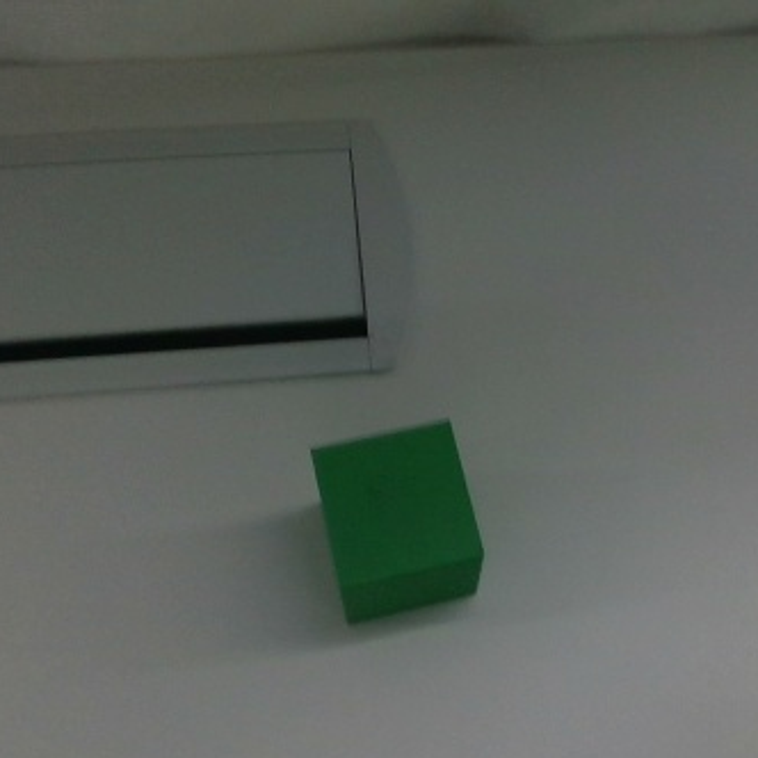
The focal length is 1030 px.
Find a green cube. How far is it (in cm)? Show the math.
Pixel: (389, 478)
Edge pixels: (382, 434), (418, 606)
Size in pixels = sqrt((418 - 382)^2 + (606 - 434)^2) = 176 px
Physical size ≈ 5.6 cm
Distance from the camera = focal length * physical size / size in pixels = 1030 * 5.6 / 176 = 32.8 cm
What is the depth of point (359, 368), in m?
0.402
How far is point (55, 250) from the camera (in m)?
0.430
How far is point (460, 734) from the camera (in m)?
0.332
